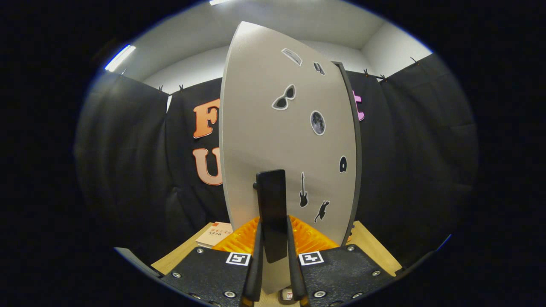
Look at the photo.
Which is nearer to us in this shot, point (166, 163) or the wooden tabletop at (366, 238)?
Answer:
the wooden tabletop at (366, 238)
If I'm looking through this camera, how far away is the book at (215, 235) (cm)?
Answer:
52.9 cm
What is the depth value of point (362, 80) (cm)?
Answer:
76.7 cm
